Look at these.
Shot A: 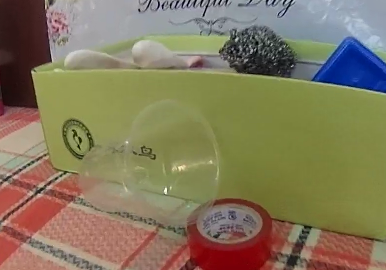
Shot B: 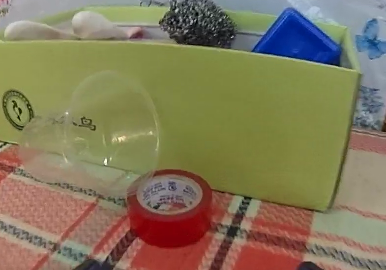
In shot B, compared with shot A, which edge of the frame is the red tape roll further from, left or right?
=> right
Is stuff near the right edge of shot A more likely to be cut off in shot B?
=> no
